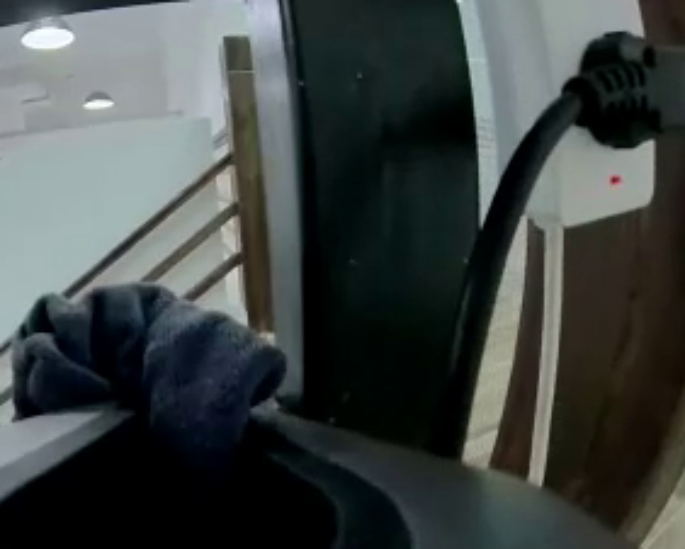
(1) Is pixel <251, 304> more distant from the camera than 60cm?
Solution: yes
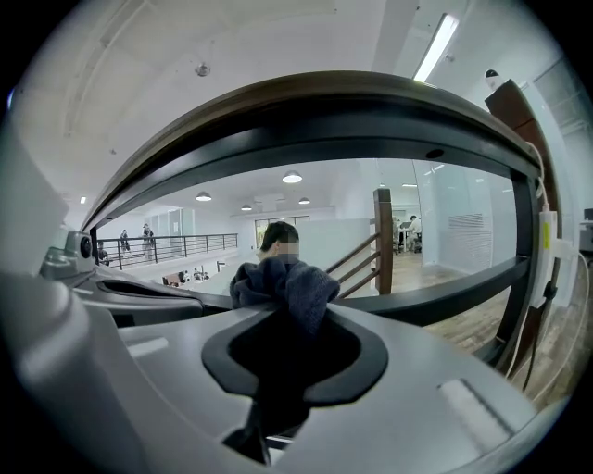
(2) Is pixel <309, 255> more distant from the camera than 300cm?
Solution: no
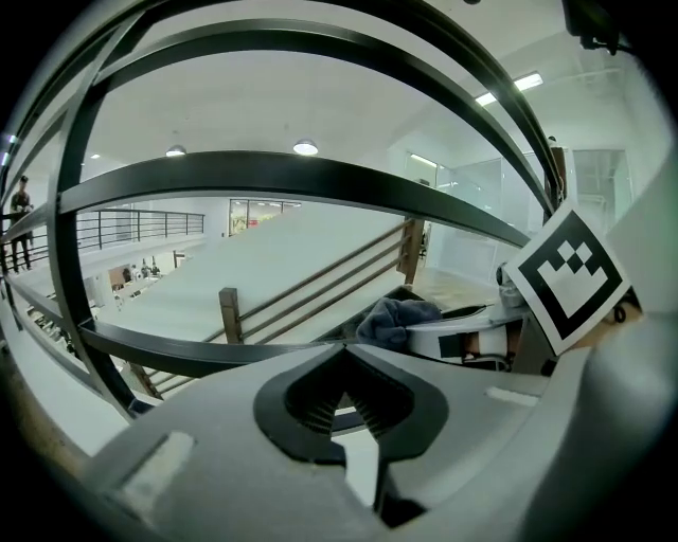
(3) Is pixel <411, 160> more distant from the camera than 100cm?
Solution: yes
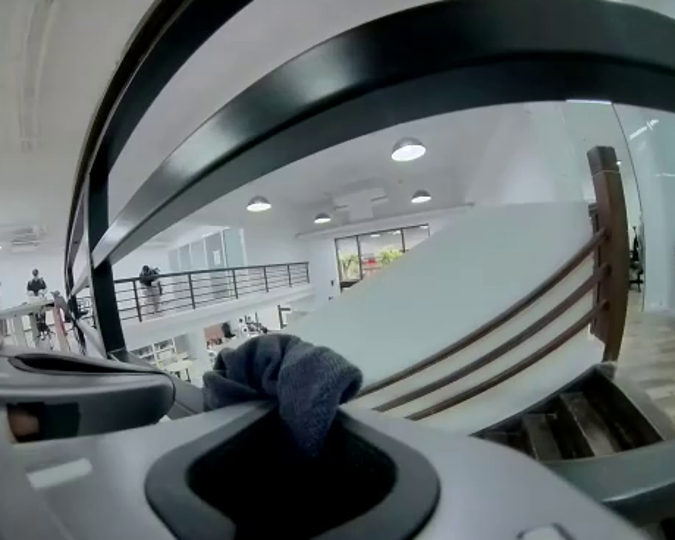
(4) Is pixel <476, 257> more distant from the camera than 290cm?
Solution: no
